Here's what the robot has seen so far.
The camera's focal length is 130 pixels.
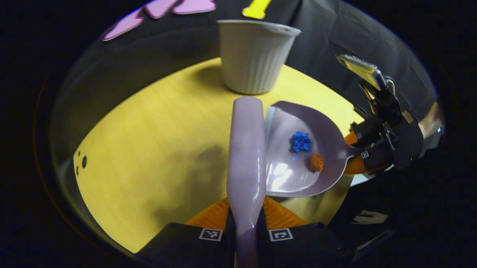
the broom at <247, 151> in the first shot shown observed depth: 11.7 cm
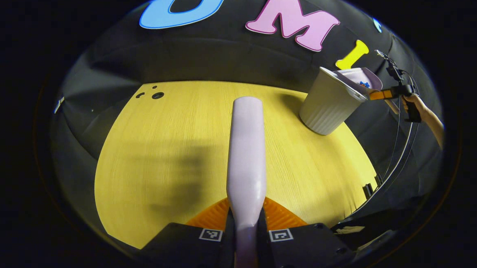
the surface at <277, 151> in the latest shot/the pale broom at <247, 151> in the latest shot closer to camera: The pale broom at <247, 151> in the latest shot
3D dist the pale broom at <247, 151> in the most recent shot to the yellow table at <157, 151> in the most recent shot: 29.3 cm
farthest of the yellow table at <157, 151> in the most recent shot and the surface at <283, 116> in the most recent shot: The surface at <283, 116> in the most recent shot
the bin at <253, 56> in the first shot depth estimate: 24.3 cm
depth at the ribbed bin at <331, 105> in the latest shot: 37.2 cm
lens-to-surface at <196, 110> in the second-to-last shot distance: 32.3 cm
